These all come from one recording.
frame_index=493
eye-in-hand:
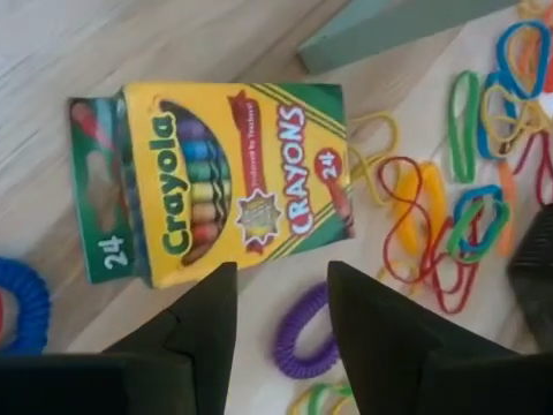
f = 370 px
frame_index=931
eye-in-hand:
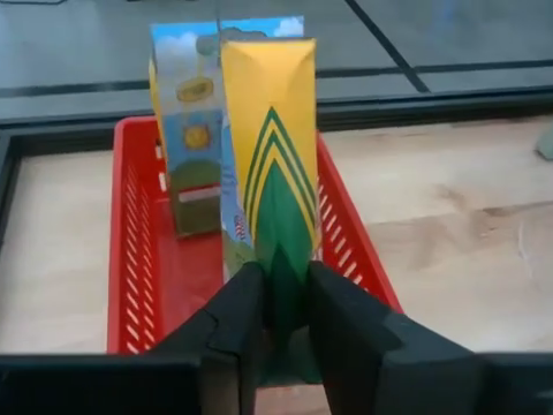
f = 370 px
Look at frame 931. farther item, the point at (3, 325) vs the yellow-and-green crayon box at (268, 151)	the point at (3, 325)
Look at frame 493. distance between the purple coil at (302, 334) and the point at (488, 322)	19 cm
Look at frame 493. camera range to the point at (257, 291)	18 cm
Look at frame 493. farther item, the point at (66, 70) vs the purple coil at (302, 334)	the purple coil at (302, 334)
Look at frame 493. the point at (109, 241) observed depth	14 cm
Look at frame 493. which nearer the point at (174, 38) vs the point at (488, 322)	the point at (174, 38)
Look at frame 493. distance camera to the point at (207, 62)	16 cm
